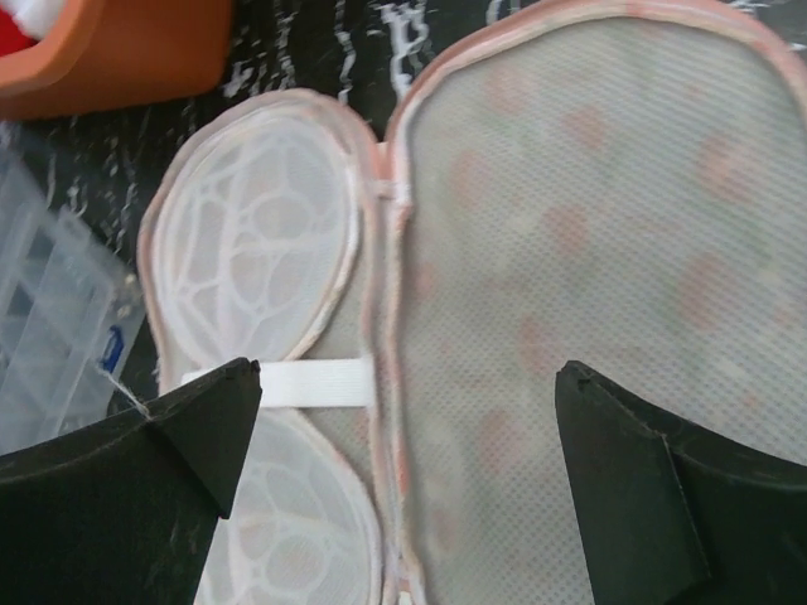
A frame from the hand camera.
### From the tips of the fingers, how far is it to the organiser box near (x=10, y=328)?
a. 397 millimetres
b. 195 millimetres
a

